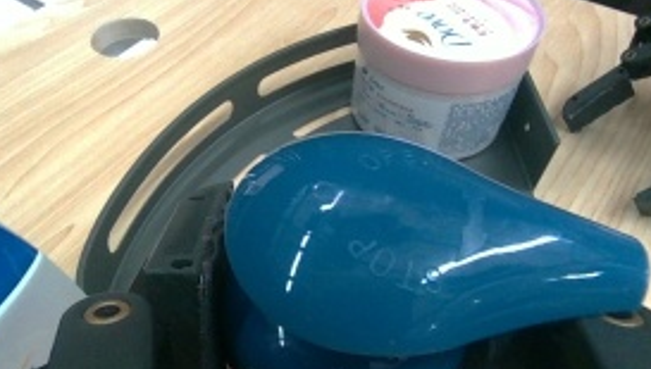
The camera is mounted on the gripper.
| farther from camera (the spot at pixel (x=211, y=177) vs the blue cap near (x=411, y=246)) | The spot at pixel (x=211, y=177) |
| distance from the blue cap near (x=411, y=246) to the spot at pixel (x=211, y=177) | 23.2cm |
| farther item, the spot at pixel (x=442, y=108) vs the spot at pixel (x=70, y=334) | The spot at pixel (x=442, y=108) |
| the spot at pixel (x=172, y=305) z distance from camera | 7.4cm |
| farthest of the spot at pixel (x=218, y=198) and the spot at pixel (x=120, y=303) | The spot at pixel (x=218, y=198) |
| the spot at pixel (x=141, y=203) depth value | 26.4cm |
